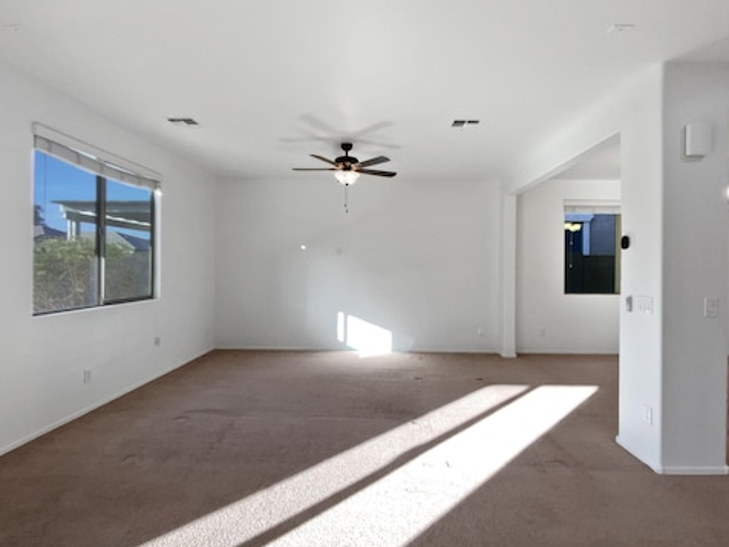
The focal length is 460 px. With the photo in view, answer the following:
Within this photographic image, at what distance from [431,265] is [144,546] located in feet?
18.1

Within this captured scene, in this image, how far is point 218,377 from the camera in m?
5.33

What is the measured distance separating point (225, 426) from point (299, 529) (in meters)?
1.66

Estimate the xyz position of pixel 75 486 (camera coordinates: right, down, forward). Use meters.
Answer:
(-1.66, 1.22, 2.68)

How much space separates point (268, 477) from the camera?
2.82 meters

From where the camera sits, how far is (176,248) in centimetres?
575

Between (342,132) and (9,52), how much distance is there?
8.54 ft

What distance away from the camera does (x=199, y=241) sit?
650 centimetres

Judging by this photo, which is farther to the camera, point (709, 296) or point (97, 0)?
point (709, 296)

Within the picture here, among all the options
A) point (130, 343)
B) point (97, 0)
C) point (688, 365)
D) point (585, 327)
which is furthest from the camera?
point (585, 327)

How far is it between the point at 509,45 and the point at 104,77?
277cm

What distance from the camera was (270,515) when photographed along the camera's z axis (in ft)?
7.82

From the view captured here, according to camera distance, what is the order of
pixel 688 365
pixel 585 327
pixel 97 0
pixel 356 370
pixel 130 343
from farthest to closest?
pixel 585 327
pixel 356 370
pixel 130 343
pixel 688 365
pixel 97 0

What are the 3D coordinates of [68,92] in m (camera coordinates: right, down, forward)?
(-2.31, -1.41, 3.60)

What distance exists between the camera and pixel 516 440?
3416 millimetres

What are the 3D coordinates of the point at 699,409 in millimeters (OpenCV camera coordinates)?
(2124, 864, 2870)

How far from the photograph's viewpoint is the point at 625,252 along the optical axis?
3338 millimetres

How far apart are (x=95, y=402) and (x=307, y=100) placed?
323 centimetres

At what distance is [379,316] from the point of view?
707 cm

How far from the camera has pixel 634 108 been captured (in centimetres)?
319

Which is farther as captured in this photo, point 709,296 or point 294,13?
point 709,296

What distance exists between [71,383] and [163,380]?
1.41 m

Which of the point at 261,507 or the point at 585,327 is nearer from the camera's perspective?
the point at 261,507
